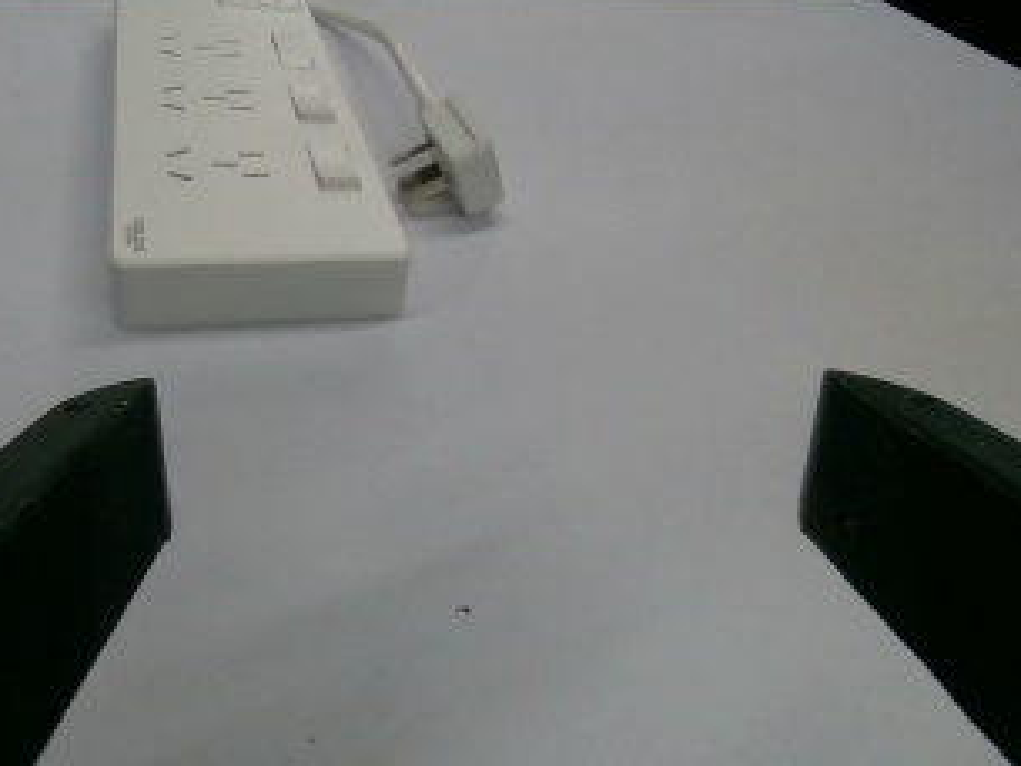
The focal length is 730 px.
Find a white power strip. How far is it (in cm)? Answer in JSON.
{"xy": [259, 235], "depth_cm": 21.1}
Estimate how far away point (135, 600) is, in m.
0.156
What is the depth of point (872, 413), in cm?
8.3
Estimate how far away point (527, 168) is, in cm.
31.9
